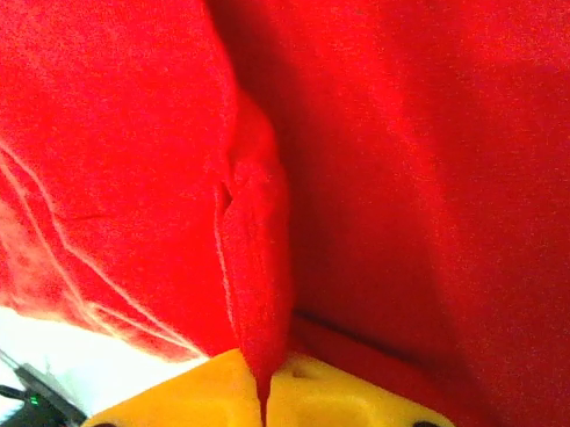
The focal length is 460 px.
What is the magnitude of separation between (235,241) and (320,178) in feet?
0.069

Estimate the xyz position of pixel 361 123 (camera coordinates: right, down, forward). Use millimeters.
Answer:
(13, -15, 79)

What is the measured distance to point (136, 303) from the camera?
5.45 inches

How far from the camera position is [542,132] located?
0.065 m

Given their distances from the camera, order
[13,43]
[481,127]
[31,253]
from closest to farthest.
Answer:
[481,127] → [13,43] → [31,253]

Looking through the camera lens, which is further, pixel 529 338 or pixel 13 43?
pixel 13 43

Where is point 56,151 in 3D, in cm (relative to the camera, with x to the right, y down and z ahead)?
(-6.9, -1.9, 13.3)

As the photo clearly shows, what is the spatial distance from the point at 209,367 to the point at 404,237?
0.140 feet

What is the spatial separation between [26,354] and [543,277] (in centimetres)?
55.5

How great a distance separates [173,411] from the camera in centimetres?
6.9

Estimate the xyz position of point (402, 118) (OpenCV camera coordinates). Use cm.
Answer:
(1.9, -1.5, 7.4)

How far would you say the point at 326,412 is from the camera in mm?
72

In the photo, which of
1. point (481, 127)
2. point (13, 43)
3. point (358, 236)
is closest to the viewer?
point (481, 127)

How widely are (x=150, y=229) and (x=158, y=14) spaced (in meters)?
0.056

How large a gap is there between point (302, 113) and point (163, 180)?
4.7 centimetres

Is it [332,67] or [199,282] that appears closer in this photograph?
[332,67]

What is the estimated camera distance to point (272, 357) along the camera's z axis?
0.271 feet

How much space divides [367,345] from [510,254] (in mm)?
41

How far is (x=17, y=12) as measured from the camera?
4.53 inches

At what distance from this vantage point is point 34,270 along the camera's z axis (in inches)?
8.58

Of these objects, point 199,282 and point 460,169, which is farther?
point 199,282

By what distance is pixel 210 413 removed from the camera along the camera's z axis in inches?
2.76

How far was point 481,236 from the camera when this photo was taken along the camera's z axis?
0.077 m
